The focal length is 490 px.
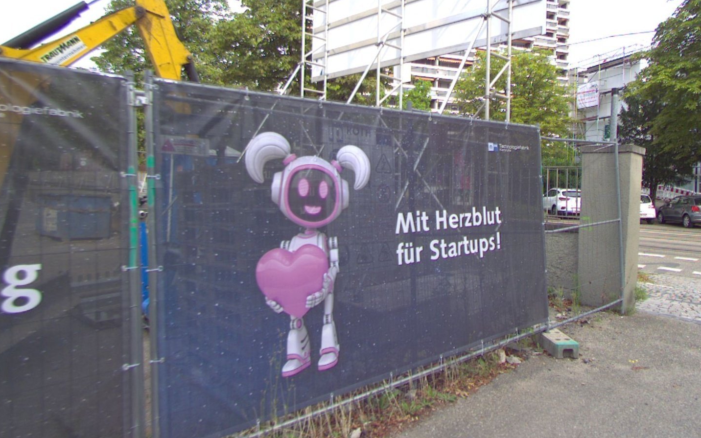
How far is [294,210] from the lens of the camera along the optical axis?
2862 millimetres

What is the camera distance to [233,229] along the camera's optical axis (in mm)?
2642

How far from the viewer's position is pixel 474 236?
12.6 feet

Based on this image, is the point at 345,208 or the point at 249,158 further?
the point at 345,208

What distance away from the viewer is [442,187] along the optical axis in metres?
3.60

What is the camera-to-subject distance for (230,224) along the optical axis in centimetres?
263

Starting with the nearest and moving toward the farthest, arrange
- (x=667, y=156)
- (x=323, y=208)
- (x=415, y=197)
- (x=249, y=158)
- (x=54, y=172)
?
(x=54, y=172)
(x=249, y=158)
(x=323, y=208)
(x=415, y=197)
(x=667, y=156)

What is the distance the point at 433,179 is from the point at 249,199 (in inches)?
57.8

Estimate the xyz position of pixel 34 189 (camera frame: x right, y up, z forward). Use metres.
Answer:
(-1.30, 0.12, 2.11)

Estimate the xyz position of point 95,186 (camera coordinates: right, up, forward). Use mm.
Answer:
(-1128, 143, 2248)

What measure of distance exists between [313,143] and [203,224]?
31.5 inches

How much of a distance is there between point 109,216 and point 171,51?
3.35 meters

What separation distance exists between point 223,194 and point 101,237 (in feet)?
1.96

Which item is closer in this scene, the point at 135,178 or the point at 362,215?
the point at 135,178

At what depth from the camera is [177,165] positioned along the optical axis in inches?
96.8

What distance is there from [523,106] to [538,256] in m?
23.7

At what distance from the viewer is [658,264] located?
10531mm

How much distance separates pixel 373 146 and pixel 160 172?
1.40 m

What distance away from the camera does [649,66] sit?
66.2 ft

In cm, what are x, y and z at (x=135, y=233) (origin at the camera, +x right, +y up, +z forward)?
(-99, -6, 235)

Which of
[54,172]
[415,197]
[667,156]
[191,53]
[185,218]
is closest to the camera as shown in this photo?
[54,172]

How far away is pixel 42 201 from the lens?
2110mm
